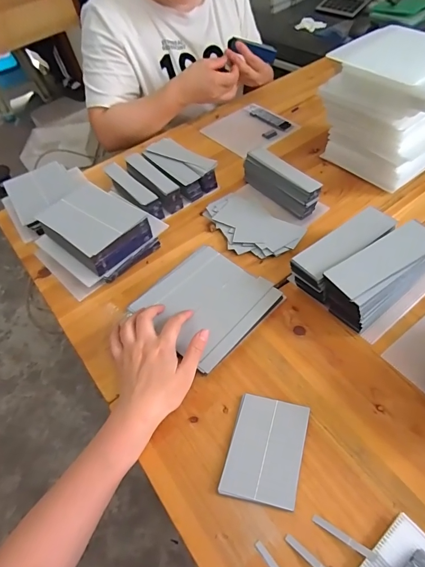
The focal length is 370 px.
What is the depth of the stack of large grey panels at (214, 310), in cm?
51.7
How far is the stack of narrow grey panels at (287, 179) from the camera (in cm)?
61.9
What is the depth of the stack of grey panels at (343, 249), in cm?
52.0
